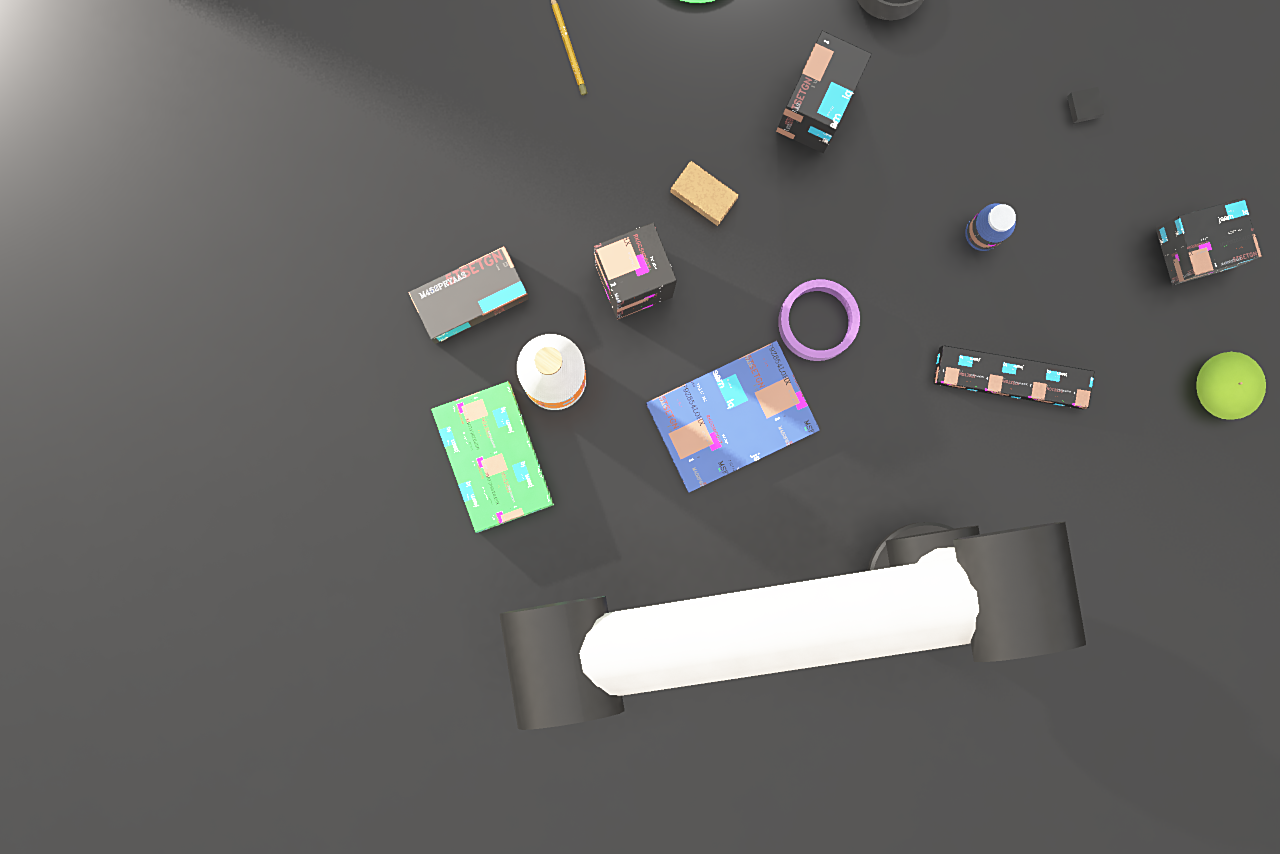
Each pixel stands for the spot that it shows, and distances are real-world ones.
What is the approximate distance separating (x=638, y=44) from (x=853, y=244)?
14.01 inches

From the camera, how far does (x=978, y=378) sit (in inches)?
112.10

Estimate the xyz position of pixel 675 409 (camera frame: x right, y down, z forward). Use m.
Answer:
(0.042, -0.021, 2.856)

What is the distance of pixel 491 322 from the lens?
9.452ft

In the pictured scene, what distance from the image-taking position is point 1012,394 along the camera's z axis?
2847 millimetres

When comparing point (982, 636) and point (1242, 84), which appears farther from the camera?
point (1242, 84)

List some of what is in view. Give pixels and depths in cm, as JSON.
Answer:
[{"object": "box", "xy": [704, 193], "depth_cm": 285.3}]

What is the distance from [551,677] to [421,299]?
25.14 inches

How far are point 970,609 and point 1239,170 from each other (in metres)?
0.921

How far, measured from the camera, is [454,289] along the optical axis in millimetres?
2812

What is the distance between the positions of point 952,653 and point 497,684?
54.7 cm

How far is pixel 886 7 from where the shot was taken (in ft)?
9.319

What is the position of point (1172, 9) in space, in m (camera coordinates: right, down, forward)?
(0.647, -0.508, 2.908)

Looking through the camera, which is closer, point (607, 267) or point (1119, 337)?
point (607, 267)

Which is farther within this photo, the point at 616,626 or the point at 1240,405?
the point at 1240,405

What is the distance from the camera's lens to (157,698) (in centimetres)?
285.6

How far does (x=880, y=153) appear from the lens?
9.501ft

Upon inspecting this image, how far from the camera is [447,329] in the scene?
110.62 inches
